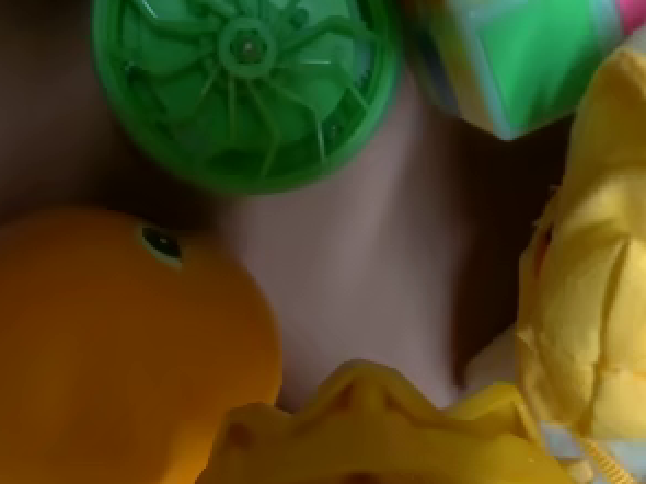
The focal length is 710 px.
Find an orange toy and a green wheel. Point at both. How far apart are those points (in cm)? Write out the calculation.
Orange toy: at (68, 362), depth ≈ 10.1 cm
Green wheel: at (244, 25), depth ≈ 11.2 cm
Offset in the image plane ≈ 5.7 cm
Depth offset = 11.2 - 10.1 = 1.1 cm
Total distance = √(offset in the image plane² + depth offset²) = √(5.7² + 1.1²) = 5.8 cm
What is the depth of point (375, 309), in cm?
16.4
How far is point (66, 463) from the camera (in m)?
0.100
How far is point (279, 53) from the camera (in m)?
0.116
